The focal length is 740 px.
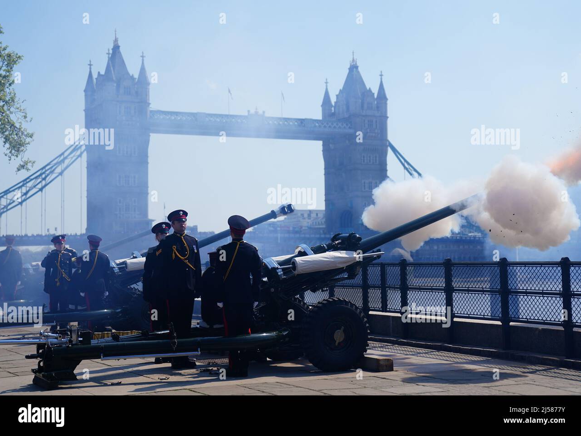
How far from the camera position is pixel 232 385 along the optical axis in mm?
6598

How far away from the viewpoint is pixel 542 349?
340 inches

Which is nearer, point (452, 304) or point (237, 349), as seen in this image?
point (237, 349)

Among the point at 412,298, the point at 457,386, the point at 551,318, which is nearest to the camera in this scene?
the point at 457,386

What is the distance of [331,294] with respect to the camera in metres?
12.3

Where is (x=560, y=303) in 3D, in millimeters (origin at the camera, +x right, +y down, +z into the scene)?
(3098, 981, 8503)

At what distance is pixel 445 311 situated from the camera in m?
10.0

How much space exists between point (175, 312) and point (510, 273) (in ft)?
14.2

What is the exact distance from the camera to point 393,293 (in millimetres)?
11209

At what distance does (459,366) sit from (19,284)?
15656mm

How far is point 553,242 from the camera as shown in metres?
10.5

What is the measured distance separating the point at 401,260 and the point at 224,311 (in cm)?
415

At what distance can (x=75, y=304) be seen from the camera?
39.2 feet

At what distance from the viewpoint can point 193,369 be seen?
781 cm

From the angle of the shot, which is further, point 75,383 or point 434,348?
point 434,348

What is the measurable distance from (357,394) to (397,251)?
66976 mm

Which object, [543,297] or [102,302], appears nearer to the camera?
[543,297]

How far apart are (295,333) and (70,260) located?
5.87 metres

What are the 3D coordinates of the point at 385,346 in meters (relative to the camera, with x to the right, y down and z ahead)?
(1.33, 1.80, 10.34)

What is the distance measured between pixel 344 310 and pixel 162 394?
2322mm

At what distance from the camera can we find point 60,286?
12256 millimetres

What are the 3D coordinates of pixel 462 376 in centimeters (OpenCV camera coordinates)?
(170, 156, 732)

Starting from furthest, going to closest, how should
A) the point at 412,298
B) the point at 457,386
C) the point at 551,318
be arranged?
1. the point at 412,298
2. the point at 551,318
3. the point at 457,386
